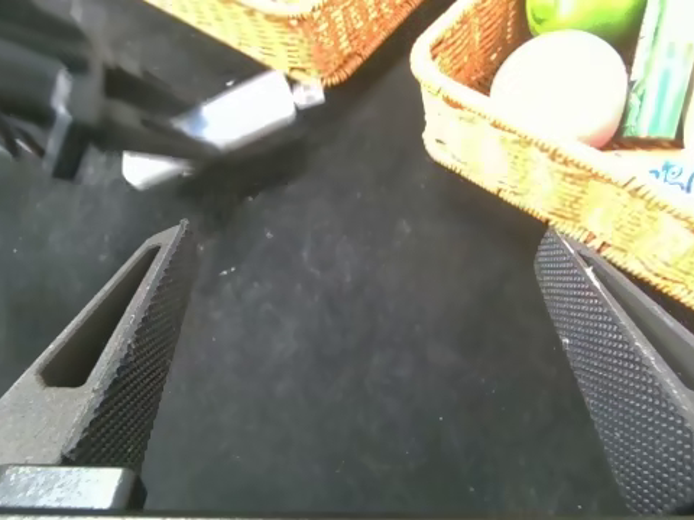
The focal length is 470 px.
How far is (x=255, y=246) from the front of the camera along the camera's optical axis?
307 millimetres

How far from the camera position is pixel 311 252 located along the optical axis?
0.294 m

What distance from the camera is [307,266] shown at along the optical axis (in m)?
0.290

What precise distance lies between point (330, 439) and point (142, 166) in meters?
0.221

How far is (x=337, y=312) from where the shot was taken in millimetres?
270

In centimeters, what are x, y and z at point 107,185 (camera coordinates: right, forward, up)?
(-19.2, 37.0, 6.0)

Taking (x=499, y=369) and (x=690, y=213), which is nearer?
(x=690, y=213)

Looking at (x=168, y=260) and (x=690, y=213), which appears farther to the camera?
(x=690, y=213)

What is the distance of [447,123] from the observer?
26.9 cm

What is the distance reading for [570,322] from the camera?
107 millimetres

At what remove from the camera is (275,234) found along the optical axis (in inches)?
12.07

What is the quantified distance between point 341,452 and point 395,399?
38 millimetres

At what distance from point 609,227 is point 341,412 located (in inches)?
6.35

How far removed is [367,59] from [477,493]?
0.301m

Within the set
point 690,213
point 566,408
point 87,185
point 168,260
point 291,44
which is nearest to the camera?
point 168,260

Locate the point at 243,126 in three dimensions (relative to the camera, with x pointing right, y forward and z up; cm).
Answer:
(-6.9, 31.1, 8.9)

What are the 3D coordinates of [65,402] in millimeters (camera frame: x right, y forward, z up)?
(-47, 76, -24)

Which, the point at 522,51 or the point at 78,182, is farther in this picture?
the point at 78,182

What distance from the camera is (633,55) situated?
0.919 feet

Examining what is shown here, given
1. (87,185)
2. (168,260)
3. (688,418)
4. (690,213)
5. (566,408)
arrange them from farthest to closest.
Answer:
(87,185) → (566,408) → (690,213) → (168,260) → (688,418)

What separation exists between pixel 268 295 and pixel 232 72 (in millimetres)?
216

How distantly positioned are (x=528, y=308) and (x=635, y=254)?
55mm

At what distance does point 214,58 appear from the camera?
41.1 cm
